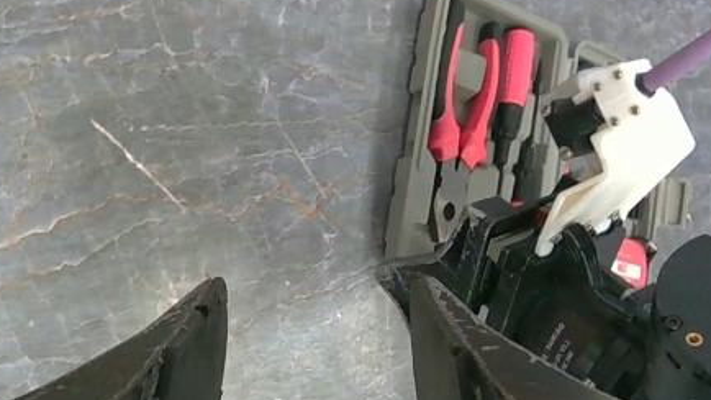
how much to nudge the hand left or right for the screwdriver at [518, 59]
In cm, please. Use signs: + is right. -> 13.7
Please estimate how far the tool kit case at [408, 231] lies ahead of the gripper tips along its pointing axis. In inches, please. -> 6.7
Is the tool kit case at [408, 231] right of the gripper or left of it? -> right
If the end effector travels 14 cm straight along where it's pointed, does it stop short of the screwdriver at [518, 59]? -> Yes
